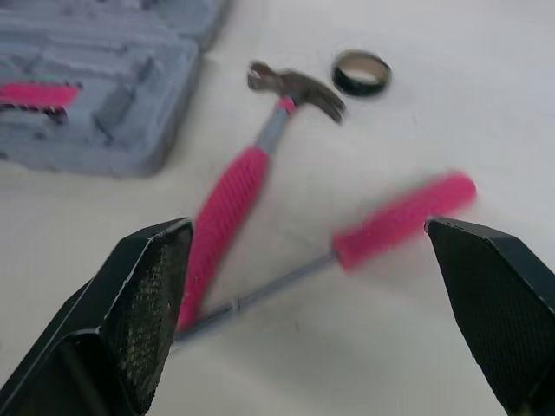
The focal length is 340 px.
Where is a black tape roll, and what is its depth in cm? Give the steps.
Position in the image: (359, 61)
Edges: (333, 69), (390, 79)
Span in the image = sqrt((390 - 333)^2 + (79 - 69)^2) = 58 px
Real span: about 4.4 cm
Distance = focal length * real span / span in the image = 340 * 4.4 / 58 = 25.8 cm
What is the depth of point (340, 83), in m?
0.240
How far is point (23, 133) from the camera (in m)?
0.190
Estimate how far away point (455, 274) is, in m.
0.086
